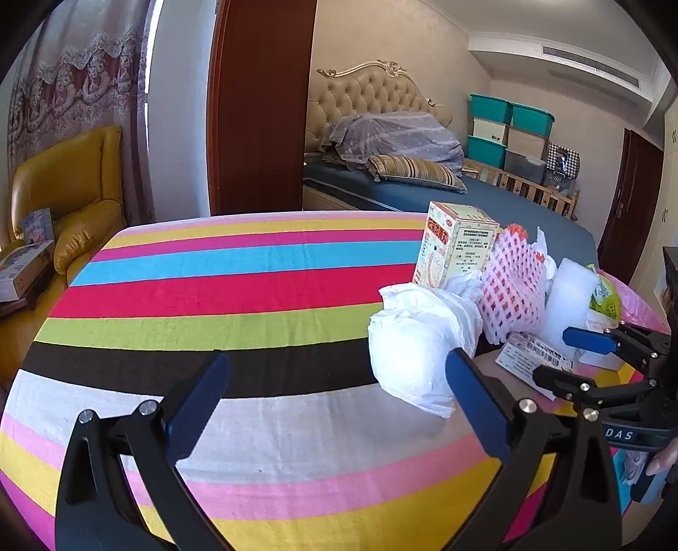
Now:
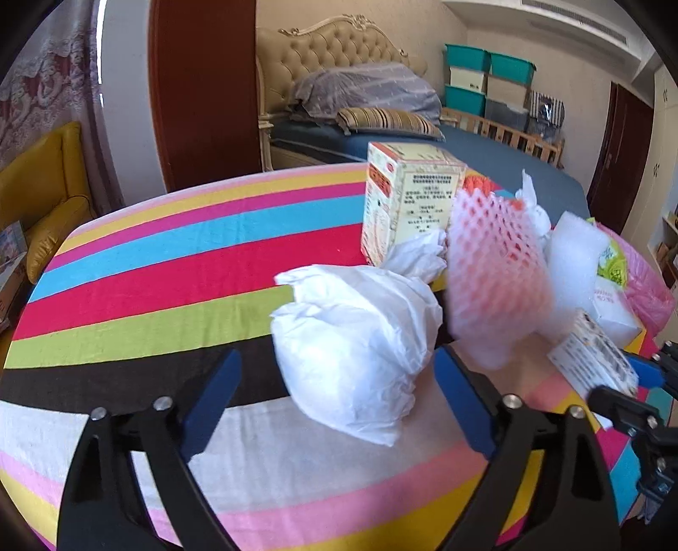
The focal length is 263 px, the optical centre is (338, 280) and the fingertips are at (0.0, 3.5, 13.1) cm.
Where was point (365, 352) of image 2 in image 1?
[441, 340]
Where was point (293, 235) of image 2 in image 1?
[356, 267]
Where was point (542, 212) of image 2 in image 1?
[551, 260]
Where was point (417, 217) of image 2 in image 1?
[463, 260]
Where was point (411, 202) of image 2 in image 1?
[460, 249]
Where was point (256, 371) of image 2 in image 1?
[339, 365]
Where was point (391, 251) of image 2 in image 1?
[444, 283]
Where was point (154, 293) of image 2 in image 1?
[228, 299]
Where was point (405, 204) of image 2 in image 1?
[456, 250]
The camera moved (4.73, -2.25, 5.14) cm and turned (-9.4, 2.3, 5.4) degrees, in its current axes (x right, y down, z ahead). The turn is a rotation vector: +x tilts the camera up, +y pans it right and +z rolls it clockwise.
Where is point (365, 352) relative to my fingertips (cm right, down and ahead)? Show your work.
In image 1: (441, 340)
Lens distortion: small
With the camera's turn undone = (441, 340) rotated by (9.4, -2.3, -5.4) degrees = (430, 286)
Disparity in y = 286 - 352 = -66 px
Pixels from centre = 286 - 280 = 6 px
Depth = (focal length * move down - pixels from centre * move ahead) / disparity = (263 * (-2.25) - 6 * 5.14) / (-66) = (-591.75 - 30.84) / (-66) = -622.59 / (-66) = 9.4 cm
Right of the camera = (x - centre x) * depth / focal length = (365 - 338) * 9.4 / 263 = 1.0 cm
Down from the camera = (y - centre y) * depth / focal length = (352 - 280) * 9.4 / 263 = 2.6 cm
From the fingertips = (right, down, depth) - fingertips = (1.0, 2.6, 9.4) - (0.0, 3.5, 13.1) = (1.0, -0.9, -3.7) cm
Between the fingers? maybe
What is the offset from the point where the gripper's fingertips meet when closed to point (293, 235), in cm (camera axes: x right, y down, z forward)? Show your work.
In image 1: (356, 267)
Lens distortion: small
With the camera's turn undone = (356, 267) rotated by (9.4, -2.3, -5.4) degrees = (342, 222)
Disparity in x = 342 - 293 = 49 px
Pixels from centre = 342 - 338 = 4 px
Depth = (focal length * move right - pixels from centre * move ahead) / disparity = (263 * 4.73 - 4 * 5.14) / 49 = (1243.99 - 20.56) / 49 = 1223.43 / 49 = 25.0 cm
Right of the camera = (x - centre x) * depth / focal length = (293 - 338) * 25.0 / 263 = -4.3 cm
Down from the camera = (y - centre y) * depth / focal length = (235 - 280) * 25.0 / 263 = -4.3 cm
From the fingertips = (right, down, depth) - fingertips = (-4.3, -4.3, 25.0) - (0.0, 3.5, 13.1) = (-4.3, -7.8, 11.9) cm
Between the fingers? no
